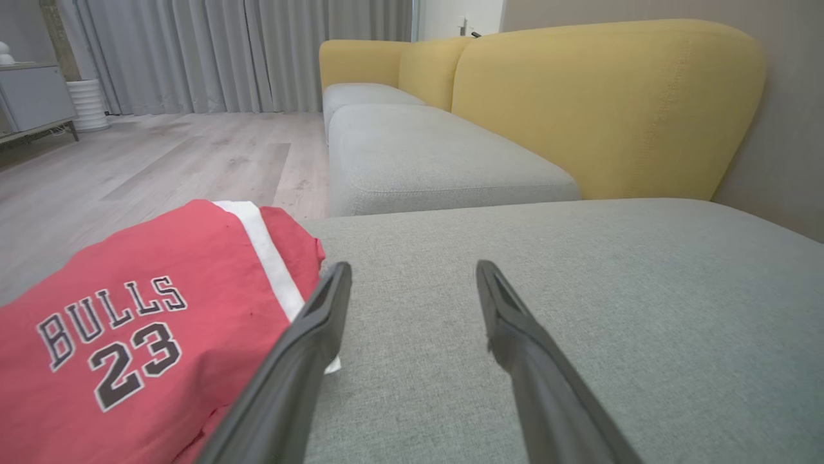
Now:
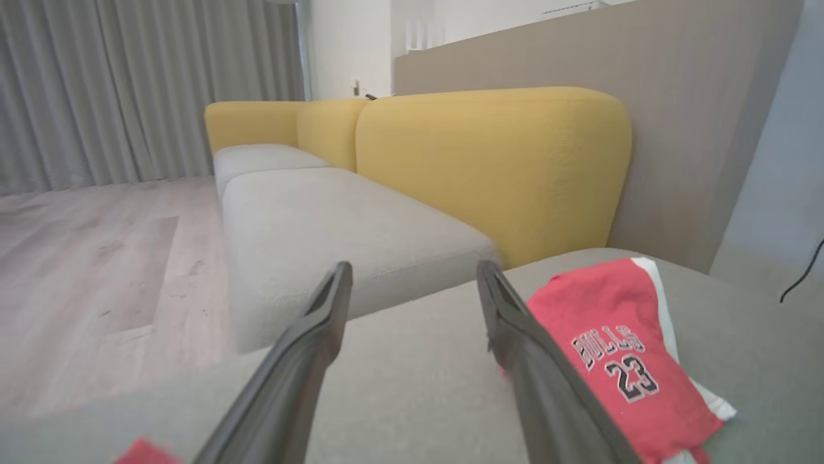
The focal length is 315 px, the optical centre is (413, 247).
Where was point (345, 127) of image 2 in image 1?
[446, 66]
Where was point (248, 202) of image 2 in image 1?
[350, 124]
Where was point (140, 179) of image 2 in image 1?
[261, 110]
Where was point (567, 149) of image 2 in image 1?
[676, 86]
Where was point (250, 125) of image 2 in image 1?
[357, 64]
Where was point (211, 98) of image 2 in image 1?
[326, 39]
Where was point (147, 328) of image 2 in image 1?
hidden
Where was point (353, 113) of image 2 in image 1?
[455, 52]
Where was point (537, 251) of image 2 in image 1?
[621, 195]
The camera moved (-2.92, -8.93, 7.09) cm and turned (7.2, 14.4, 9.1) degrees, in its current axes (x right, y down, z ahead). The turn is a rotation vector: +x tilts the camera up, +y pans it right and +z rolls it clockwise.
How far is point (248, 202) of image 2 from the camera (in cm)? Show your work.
Same point in image 1: (350, 124)
Lens distortion: small
With the camera's turn undone = (350, 124) rotated by (-7.2, -14.4, -9.1) degrees = (249, 177)
Shift in y = 177 - 202 = -25 px
Pixels from centre = 177 - 247 = -70 px
Depth = (focal length · move down - pixels from centre · move ahead) / shift = (315 · (-8.93) - (-70) · 7.09) / (-25) = (-2812.95 - (-496.3)) / (-25) = -2316.65 / (-25) = 92.7 cm
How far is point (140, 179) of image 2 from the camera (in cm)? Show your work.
Same point in image 1: (261, 110)
Lens distortion: too large to triangulate
Depth ≈ 272.6 cm
